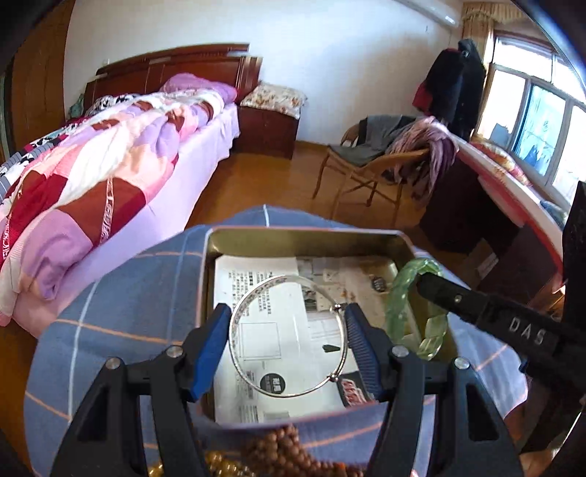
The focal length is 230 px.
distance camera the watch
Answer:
I don't see the watch anywhere in the frame.
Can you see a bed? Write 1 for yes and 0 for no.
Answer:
1
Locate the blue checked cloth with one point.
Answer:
[128, 294]
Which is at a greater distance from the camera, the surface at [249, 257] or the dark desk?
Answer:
the dark desk
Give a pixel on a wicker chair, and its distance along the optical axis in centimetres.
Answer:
[367, 168], 93.1 centimeters
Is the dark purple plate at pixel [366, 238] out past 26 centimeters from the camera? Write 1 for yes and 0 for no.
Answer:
I don't see any dark purple plate in this image.
